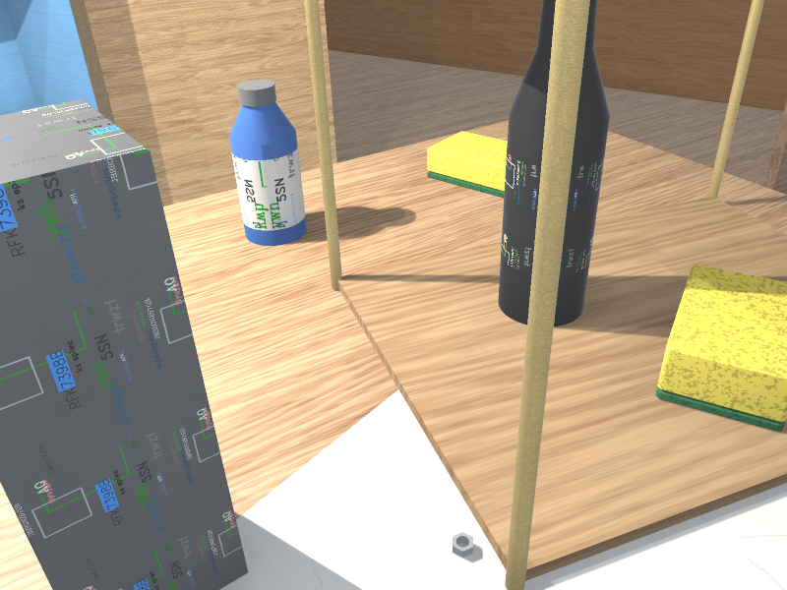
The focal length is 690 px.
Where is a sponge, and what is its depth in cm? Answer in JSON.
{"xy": [729, 348], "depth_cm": 37.9}
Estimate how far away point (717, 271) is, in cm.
44.8
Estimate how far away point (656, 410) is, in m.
0.40
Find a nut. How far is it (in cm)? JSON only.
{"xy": [462, 550], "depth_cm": 32.3}
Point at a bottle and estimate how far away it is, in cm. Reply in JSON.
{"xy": [267, 167], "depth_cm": 56.2}
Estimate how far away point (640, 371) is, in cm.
42.5
